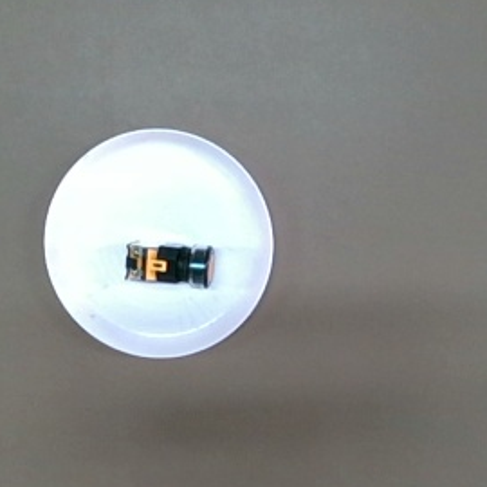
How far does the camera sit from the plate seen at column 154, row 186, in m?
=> 0.567 meters, roughly.
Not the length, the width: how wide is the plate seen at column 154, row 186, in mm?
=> Best guess: 184 millimeters.
